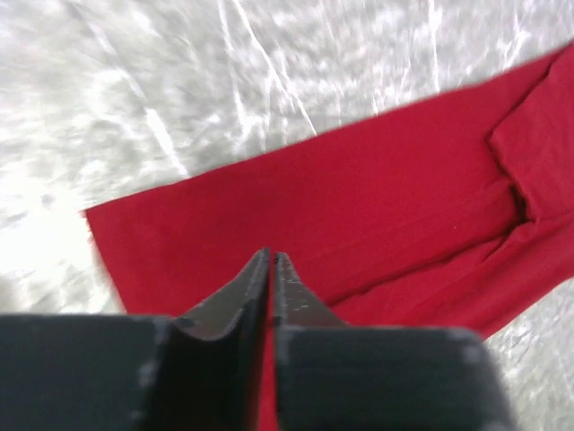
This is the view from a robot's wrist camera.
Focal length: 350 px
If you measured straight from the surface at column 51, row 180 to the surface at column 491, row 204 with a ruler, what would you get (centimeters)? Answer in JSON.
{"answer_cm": 37.6}
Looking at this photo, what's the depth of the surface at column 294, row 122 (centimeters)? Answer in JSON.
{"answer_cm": 27.9}
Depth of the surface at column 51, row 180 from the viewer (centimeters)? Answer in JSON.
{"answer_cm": 22.0}
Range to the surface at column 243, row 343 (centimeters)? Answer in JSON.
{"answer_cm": 5.9}
